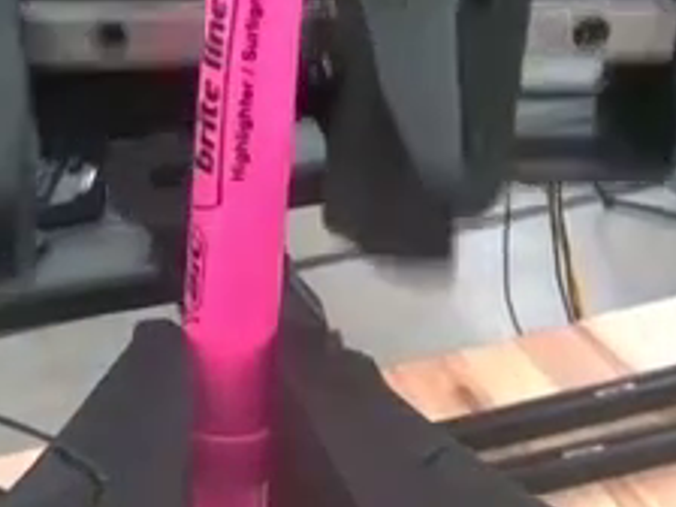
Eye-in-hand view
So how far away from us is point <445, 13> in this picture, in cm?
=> Approximately 13.2 centimeters.
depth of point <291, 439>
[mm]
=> It's 84 millimeters away.
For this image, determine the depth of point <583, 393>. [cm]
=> It's roughly 75.7 centimeters from the lens.
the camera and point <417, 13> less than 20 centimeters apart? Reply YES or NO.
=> YES.
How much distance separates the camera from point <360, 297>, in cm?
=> Roughly 263.3 centimeters.
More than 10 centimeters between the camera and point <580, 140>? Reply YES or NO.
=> YES.
